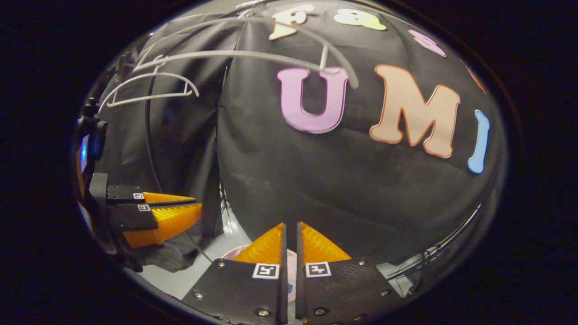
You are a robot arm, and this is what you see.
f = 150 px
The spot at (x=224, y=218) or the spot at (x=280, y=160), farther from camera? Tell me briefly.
Farther: the spot at (x=224, y=218)
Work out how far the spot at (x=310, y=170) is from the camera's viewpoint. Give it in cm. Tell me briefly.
Close to 56.8 cm.
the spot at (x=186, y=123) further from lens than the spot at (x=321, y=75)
Yep.
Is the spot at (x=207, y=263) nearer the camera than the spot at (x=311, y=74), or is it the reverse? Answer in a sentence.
That would be the spot at (x=311, y=74).
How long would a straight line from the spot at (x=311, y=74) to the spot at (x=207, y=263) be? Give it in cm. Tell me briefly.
Around 143.8 cm, point to point.
